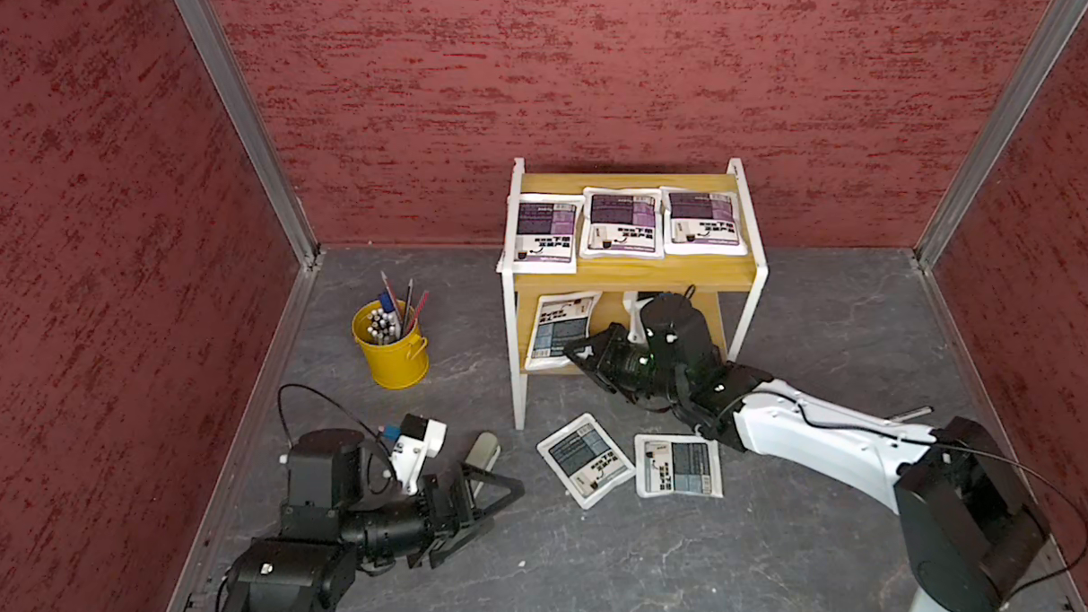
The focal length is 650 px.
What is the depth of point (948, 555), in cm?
47.3
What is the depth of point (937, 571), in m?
0.492
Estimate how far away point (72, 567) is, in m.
0.709
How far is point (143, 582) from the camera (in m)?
0.825
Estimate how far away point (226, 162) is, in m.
1.009
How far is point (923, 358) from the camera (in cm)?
108.7
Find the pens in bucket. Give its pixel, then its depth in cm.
(384, 323), 90.2 cm
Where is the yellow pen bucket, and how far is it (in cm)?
(404, 362), 99.7 cm
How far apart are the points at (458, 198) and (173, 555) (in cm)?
69.5
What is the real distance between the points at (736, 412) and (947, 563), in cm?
21.5
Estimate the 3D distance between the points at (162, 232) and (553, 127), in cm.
57.9
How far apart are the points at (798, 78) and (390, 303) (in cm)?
71.5
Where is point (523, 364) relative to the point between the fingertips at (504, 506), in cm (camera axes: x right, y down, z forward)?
0.4, -14.1, 15.7
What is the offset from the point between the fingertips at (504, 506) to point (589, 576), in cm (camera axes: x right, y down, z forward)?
9.2, 13.8, 15.2
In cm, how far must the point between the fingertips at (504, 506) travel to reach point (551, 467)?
24.9
